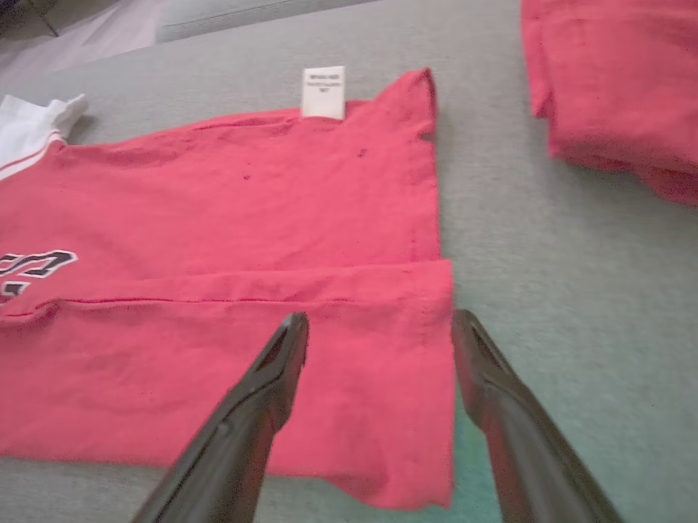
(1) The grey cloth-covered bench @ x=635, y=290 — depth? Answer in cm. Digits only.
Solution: 14.2
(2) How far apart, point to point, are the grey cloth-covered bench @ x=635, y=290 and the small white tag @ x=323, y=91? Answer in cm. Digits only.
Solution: 20.2
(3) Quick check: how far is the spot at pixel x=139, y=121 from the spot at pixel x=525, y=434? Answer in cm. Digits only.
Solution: 33.2
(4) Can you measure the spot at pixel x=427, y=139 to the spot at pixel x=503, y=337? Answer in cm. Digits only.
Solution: 11.7
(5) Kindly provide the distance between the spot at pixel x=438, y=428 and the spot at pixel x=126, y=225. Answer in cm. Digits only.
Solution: 20.7
